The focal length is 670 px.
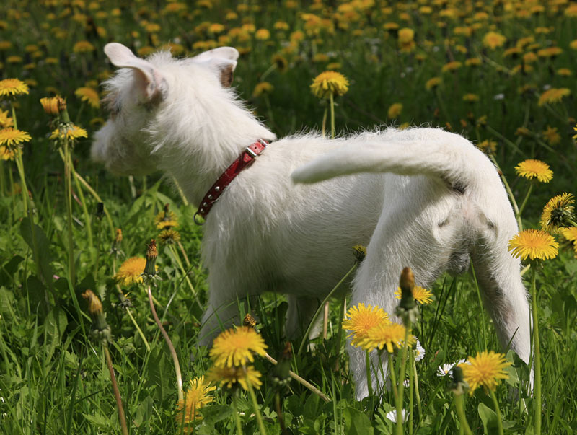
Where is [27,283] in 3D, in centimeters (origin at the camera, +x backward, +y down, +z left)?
(-288, 29, 112)

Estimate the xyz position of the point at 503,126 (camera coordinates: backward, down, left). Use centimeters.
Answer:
(-527, -72, -169)

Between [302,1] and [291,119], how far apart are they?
438 centimetres

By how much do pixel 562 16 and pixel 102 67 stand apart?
198 inches

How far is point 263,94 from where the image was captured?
18.4ft

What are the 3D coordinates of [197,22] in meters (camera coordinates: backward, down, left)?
(-8.83, -2.58, 1.20)

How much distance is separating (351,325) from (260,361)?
882 mm

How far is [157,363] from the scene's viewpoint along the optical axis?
2.22 metres

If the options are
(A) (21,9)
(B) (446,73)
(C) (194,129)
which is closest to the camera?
(C) (194,129)

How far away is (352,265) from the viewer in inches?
101

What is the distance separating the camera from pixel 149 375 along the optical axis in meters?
2.23

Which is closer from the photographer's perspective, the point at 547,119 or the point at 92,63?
the point at 547,119

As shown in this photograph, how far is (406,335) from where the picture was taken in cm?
138

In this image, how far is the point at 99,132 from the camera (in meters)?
3.15

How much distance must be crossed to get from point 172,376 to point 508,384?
46.2 inches

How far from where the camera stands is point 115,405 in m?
2.26

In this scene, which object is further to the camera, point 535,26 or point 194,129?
point 535,26

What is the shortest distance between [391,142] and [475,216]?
381 mm

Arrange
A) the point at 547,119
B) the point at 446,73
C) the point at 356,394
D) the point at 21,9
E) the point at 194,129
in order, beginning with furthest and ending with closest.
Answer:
the point at 21,9 > the point at 446,73 > the point at 547,119 > the point at 194,129 > the point at 356,394

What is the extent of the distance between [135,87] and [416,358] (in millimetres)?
1603

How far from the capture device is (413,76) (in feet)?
21.0

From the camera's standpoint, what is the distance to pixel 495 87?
19.5 feet
